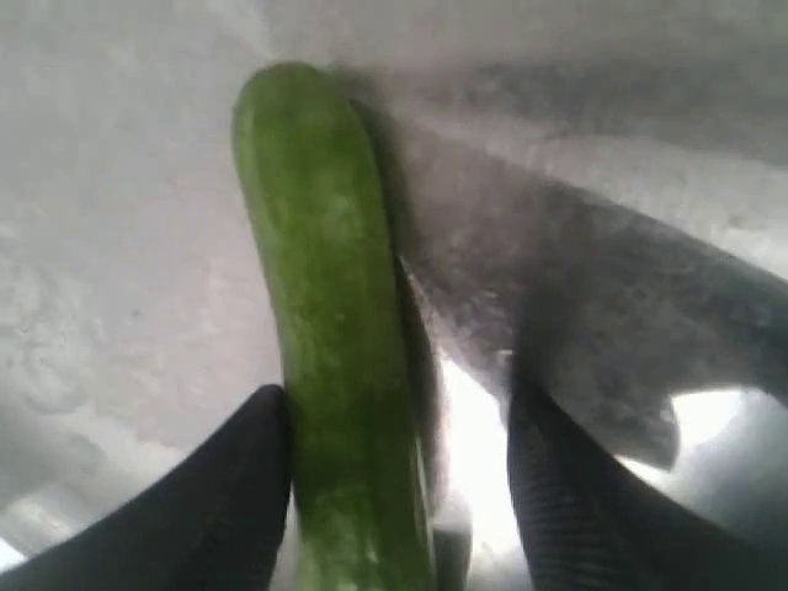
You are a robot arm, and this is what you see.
gripper to the chili at column 323, row 297: go left or go right? -> left
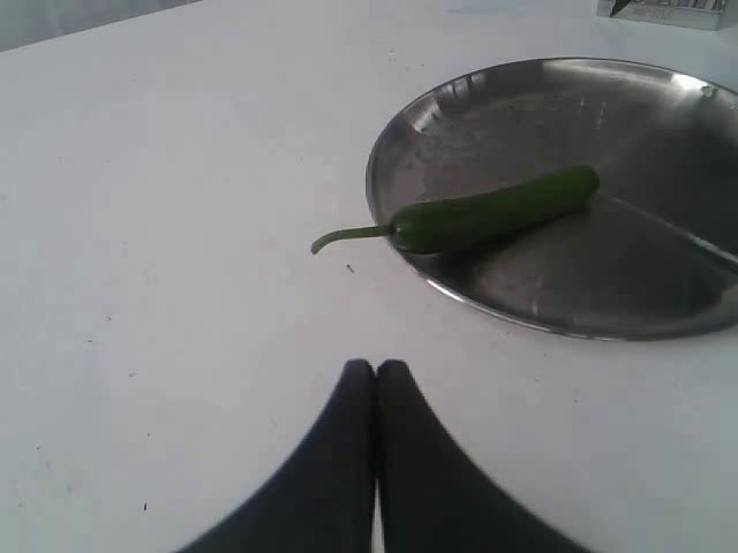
gripper to the vegetable at column 496, row 210: go left or go right? -> right
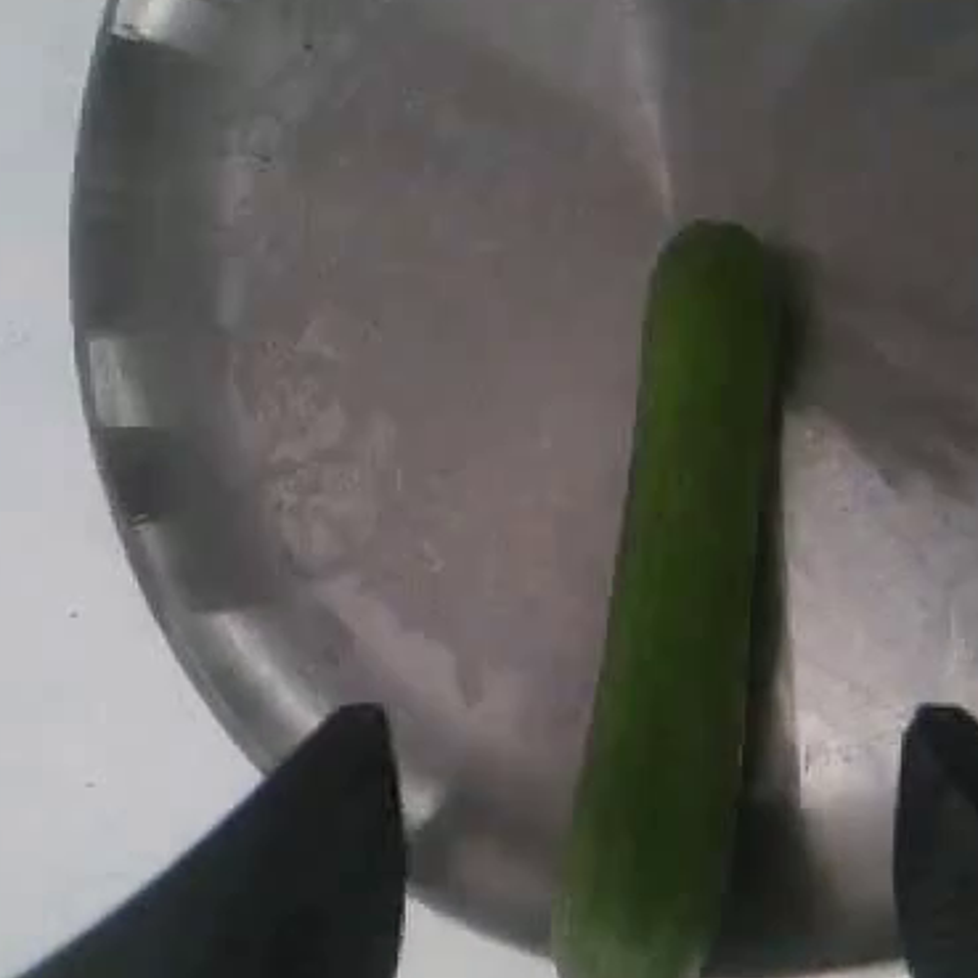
gripper to the plate at column 319, row 406: go left or go right? -> left
